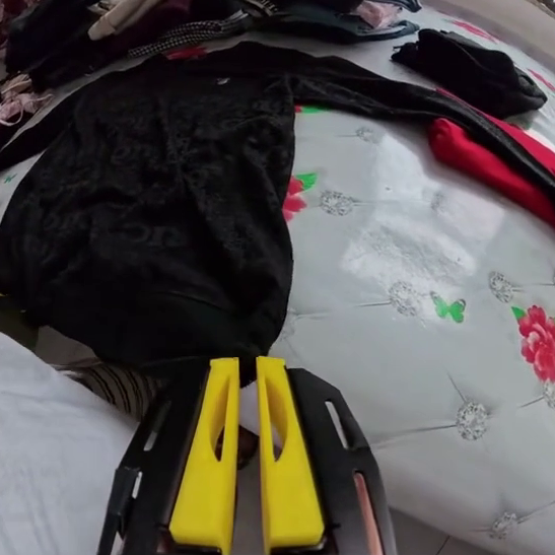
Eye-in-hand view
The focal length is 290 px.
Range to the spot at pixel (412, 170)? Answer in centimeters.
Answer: 32.7 cm
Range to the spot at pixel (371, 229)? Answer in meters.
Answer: 0.285 m
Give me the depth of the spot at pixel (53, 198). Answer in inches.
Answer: 13.2 in
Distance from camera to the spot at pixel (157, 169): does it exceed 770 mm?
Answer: no
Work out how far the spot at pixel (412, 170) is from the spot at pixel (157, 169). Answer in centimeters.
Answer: 30.2 cm
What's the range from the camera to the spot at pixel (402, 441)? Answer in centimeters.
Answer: 19.3 cm
